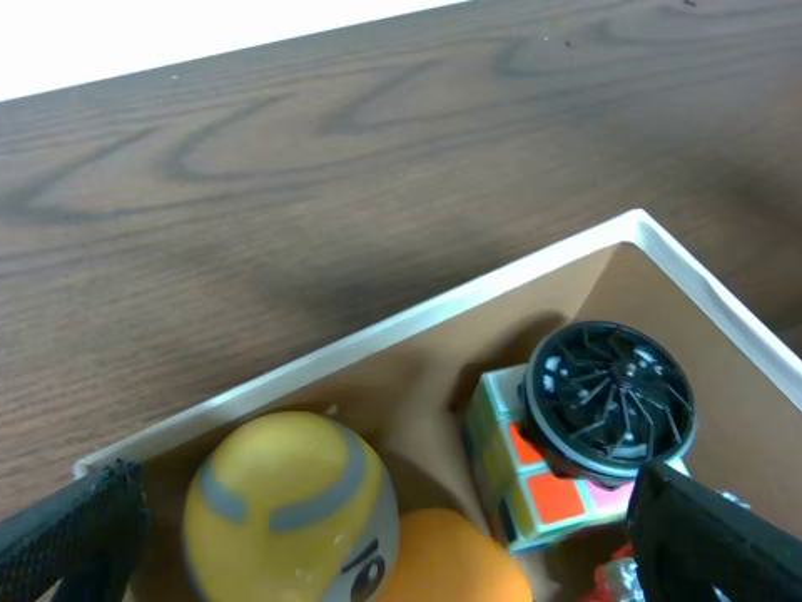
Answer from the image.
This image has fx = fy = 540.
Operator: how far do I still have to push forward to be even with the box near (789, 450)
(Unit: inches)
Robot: 2.0 inches
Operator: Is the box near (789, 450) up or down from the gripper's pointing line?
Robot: down
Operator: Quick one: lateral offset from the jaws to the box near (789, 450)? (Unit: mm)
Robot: right 121 millimeters
